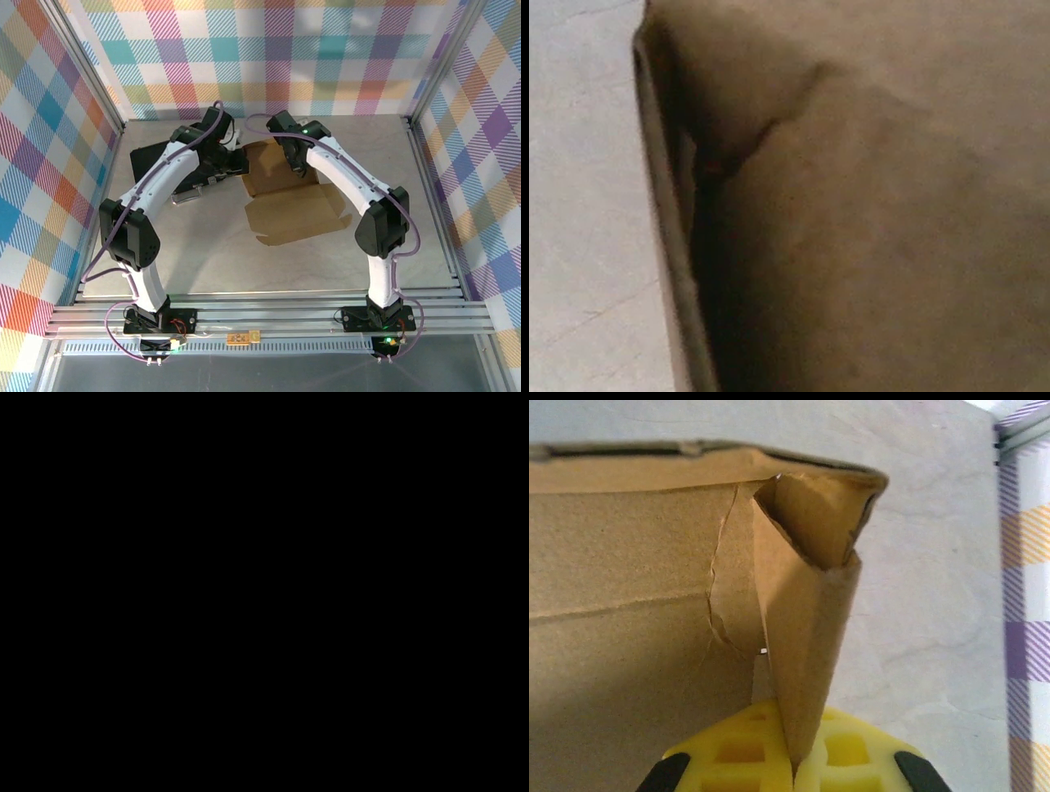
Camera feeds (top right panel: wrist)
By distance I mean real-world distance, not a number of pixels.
As the crow flies, the spot at (623,31) to the spot at (568,105) is 40 mm.
The z-distance from the camera to the spot at (541,367) is 259 mm.
The spot at (573,67) is at a depth of 256 mm.
Measured point to point, the spot at (541,367) and the spot at (636,349) are 43 mm apart.
From the viewpoint of this photo, the spot at (636,349) is 283 mm away.
From the look of it, the spot at (618,378) is 280 mm from the camera.
